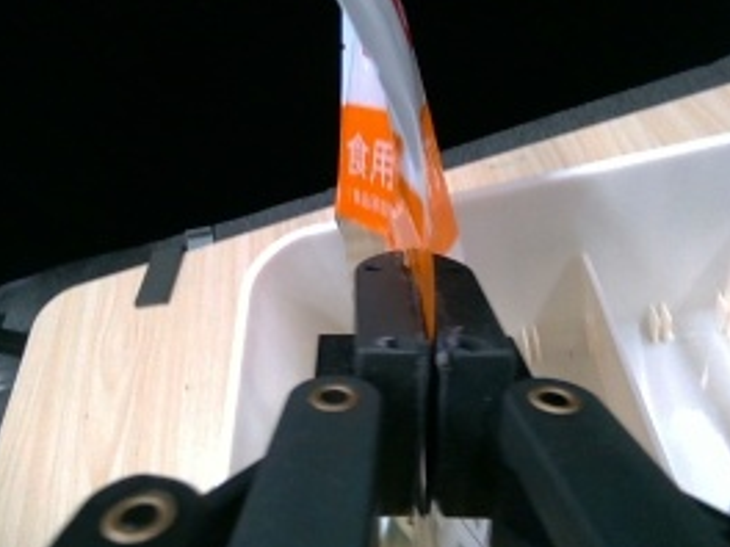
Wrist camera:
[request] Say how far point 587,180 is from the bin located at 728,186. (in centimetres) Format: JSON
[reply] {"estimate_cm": 4.6}
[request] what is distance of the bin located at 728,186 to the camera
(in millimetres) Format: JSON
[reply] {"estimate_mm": 198}
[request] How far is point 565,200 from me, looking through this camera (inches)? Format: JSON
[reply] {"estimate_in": 7.9}
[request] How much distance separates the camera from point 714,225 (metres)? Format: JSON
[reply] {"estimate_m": 0.208}
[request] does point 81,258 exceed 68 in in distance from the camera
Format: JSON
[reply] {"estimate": false}
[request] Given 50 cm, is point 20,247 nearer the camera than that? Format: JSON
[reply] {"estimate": false}
